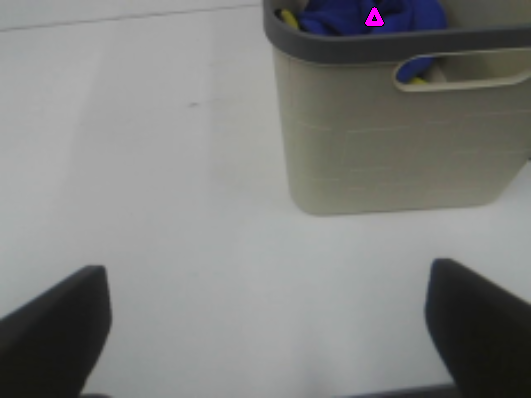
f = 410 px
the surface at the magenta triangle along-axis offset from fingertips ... 409 millimeters
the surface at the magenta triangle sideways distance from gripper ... 131 millimeters right
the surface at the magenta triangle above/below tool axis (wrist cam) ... 82 millimeters up
